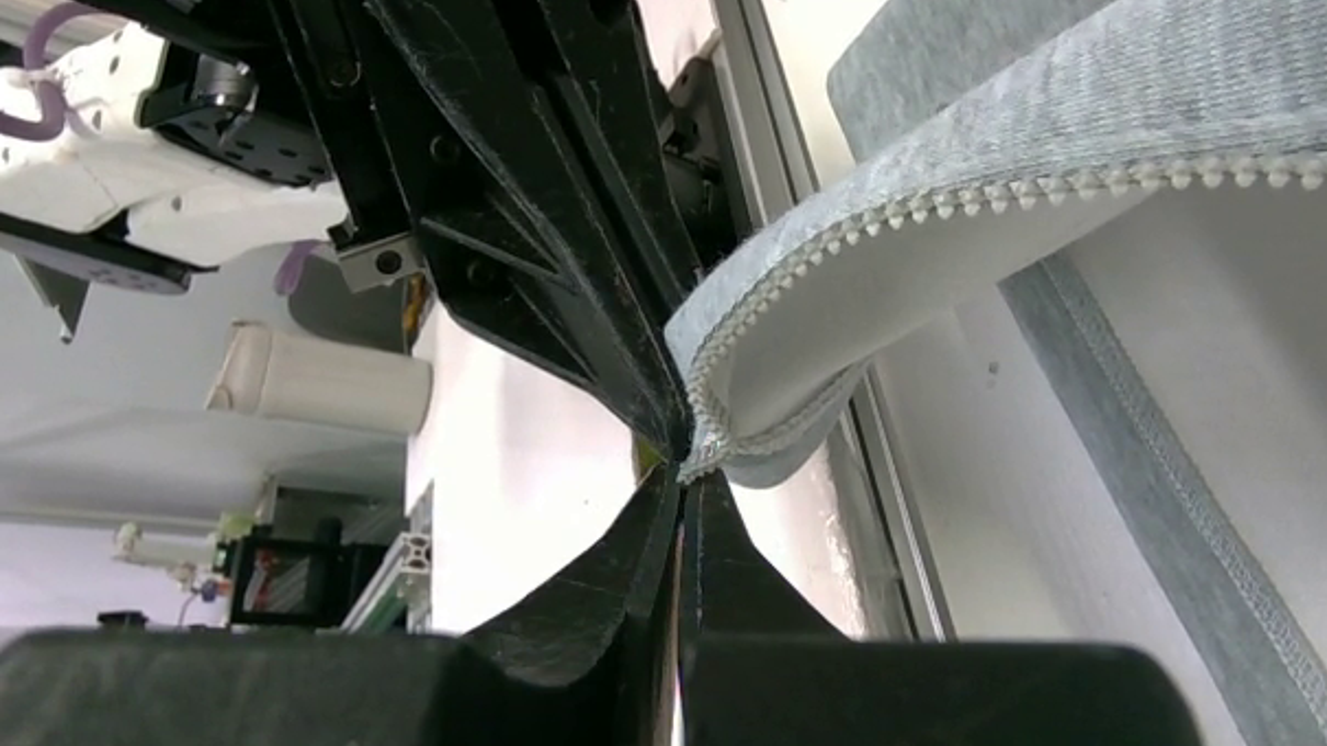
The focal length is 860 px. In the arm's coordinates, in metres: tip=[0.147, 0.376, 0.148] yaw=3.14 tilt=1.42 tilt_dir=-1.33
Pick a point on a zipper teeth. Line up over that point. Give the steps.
Zipper teeth: at (709, 450)
Going straight down, the gripper lands at: (1137, 568)
Gap right in the image ~ 0.011 m (measured parallel to the ground, though from here the point appears left of the landing spot)
Gap up in the image ~ 0.002 m
Image right, in the arm's axes = (cos(yaw), sin(yaw)) = (cos(3.14), sin(3.14)) = (-1.000, 0.002)
Image up, in the arm's axes = (-sin(yaw), cos(yaw)) = (-0.002, -1.000)
Move = gap right * image right + gap up * image up = 0.011 * (-1.000, 0.002) + 0.002 * (-0.002, -1.000) = (-0.011, -0.002) m
Goal = tip + move = (0.147, 0.376) + (-0.011, -0.002) = (0.136, 0.374) m
Length of the move = sqrt((-0.011)**2 + (-0.002)**2) = 0.011 m
Lined up before the move (within 0.02 m)? 0.011 < 0.02, so yes
